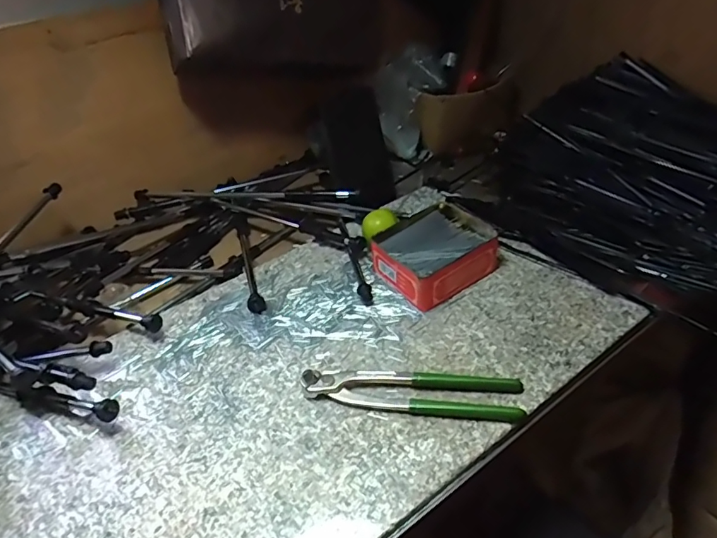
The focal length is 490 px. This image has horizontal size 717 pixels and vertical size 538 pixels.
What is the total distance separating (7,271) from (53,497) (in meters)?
0.288

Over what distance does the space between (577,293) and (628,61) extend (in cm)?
39.4

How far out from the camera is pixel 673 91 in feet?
2.151

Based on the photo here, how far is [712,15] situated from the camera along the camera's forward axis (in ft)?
2.117

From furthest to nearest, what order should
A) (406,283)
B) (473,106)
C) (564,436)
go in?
(564,436) → (473,106) → (406,283)

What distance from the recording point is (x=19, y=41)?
1.942 feet

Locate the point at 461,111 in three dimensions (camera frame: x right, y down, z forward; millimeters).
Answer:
(170, -259, 805)

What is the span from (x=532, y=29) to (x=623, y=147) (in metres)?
0.325

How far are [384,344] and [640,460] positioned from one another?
0.627 metres

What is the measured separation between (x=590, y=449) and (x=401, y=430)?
624 mm

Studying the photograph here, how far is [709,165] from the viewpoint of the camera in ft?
1.900

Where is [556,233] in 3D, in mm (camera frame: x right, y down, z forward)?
(253, -45, 625)

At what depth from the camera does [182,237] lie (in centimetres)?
70.4

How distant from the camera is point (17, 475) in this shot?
0.432m

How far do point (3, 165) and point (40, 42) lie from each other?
16.3cm

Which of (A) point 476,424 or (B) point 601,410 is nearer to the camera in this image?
(A) point 476,424

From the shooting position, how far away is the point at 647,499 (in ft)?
2.823

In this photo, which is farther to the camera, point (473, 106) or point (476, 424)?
point (473, 106)

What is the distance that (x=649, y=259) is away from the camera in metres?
0.554

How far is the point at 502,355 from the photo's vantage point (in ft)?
1.598

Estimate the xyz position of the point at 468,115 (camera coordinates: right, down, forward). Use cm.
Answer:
(18.2, -25.2, 80.6)

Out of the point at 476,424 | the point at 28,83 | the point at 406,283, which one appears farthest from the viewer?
the point at 28,83

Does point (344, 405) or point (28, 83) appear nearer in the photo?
point (344, 405)
